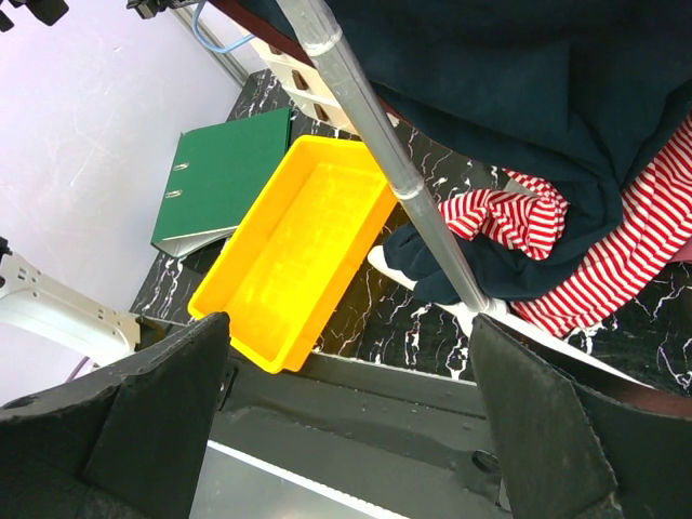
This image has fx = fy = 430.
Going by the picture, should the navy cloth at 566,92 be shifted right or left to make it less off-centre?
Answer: left
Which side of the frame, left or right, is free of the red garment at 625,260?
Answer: left
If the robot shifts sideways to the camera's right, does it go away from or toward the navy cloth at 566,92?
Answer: toward
